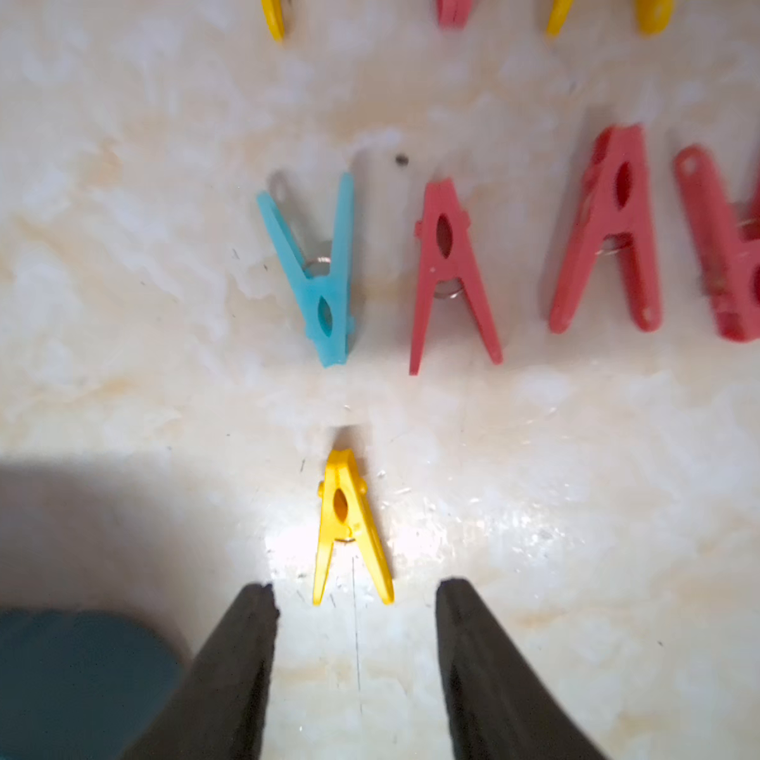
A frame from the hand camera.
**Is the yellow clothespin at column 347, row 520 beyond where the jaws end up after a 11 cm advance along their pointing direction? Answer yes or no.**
no

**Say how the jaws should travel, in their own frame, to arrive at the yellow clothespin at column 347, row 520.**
left by 0.1 cm, down by 2.2 cm, forward by 5.0 cm

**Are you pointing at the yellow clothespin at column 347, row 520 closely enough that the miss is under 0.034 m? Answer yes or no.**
yes

